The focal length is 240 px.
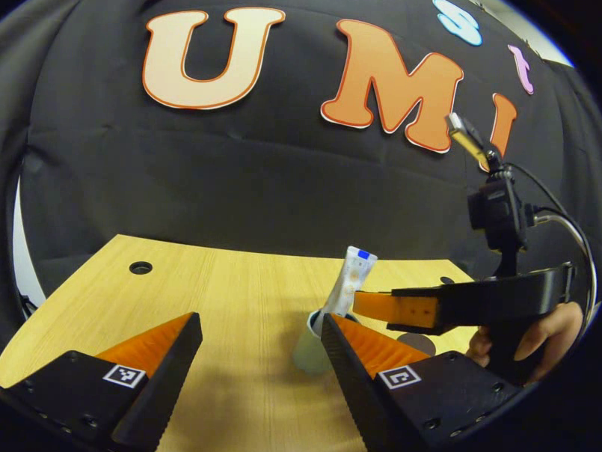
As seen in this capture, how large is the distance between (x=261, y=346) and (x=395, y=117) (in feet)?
2.01

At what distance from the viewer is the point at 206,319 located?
0.36 m

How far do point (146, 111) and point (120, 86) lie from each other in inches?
4.57

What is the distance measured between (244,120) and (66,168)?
46.5 centimetres

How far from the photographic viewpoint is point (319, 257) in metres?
0.67

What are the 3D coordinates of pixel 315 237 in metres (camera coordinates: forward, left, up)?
(0.631, -0.038, -0.035)

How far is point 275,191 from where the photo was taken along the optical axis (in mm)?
550

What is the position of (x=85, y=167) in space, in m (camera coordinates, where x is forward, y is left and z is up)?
(0.388, 0.516, 0.159)

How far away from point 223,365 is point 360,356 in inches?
10.85

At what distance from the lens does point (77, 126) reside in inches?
12.93

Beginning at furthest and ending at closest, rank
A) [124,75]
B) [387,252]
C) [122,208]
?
[387,252] → [122,208] → [124,75]

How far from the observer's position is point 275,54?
0.39 m

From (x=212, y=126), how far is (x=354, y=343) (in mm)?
510

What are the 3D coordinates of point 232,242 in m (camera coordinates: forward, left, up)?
(0.600, 0.175, -0.051)

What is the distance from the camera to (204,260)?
1.767 ft

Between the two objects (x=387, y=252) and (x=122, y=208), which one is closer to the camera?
(x=122, y=208)

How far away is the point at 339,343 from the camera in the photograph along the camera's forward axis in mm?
121

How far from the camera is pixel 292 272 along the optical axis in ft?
1.89

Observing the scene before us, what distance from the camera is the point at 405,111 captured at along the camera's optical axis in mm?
490

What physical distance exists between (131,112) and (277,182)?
0.40 m

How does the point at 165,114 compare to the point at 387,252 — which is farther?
the point at 387,252

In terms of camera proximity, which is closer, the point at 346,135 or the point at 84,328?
the point at 84,328

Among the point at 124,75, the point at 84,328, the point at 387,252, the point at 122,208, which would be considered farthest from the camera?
the point at 387,252
